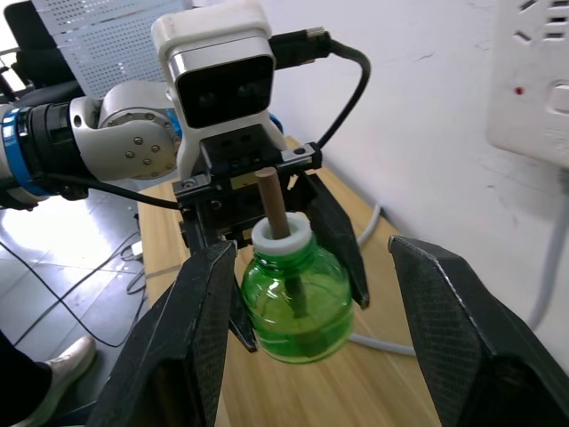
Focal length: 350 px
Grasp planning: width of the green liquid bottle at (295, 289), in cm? 3.9
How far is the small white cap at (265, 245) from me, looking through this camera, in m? 0.121
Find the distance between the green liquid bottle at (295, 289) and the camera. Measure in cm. 12.3
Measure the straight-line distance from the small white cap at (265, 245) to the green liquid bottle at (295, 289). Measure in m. 0.019
